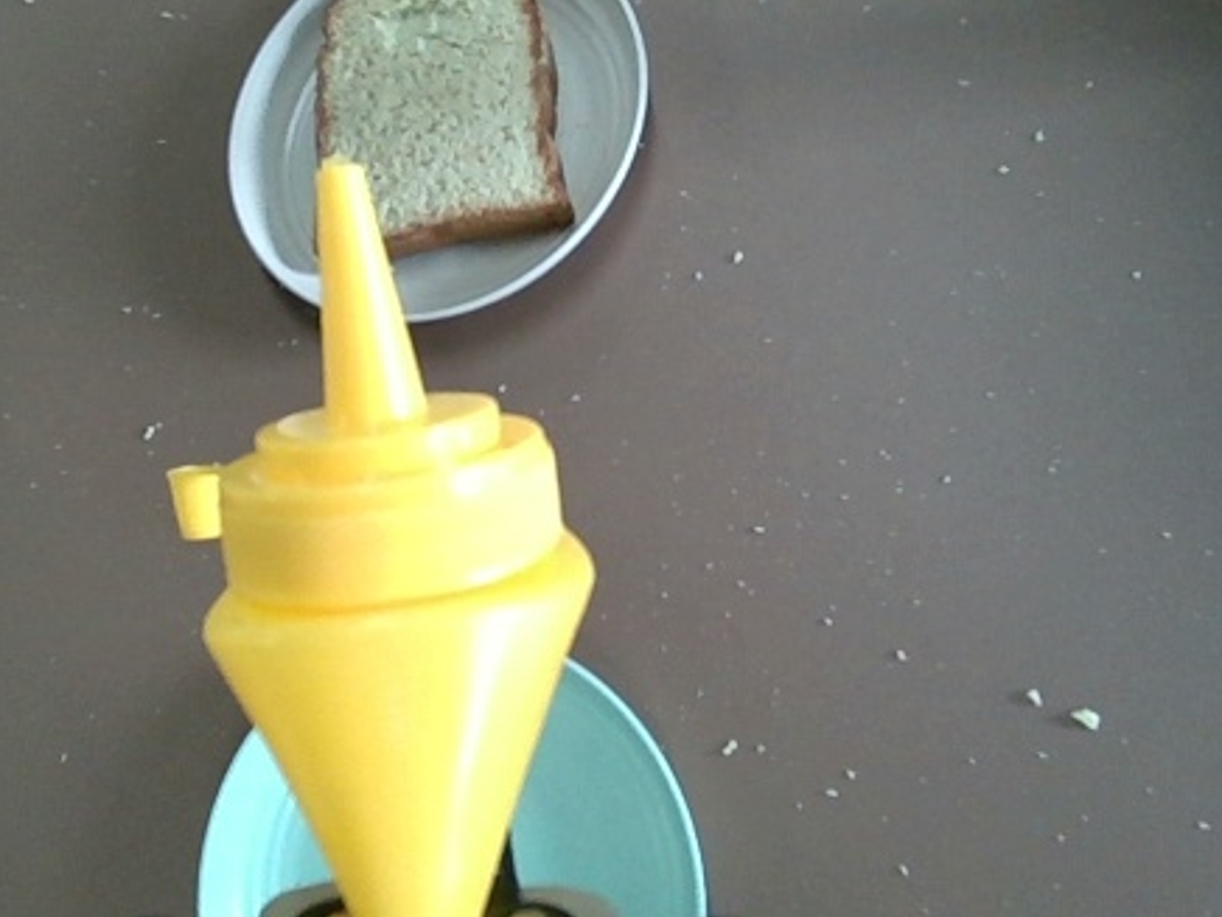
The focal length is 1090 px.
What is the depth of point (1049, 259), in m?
0.411
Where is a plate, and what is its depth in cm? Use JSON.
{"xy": [601, 68], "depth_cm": 47.5}
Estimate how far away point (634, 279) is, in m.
0.459
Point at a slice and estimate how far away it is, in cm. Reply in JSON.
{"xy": [441, 99], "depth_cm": 47.9}
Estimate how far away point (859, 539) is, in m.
0.406
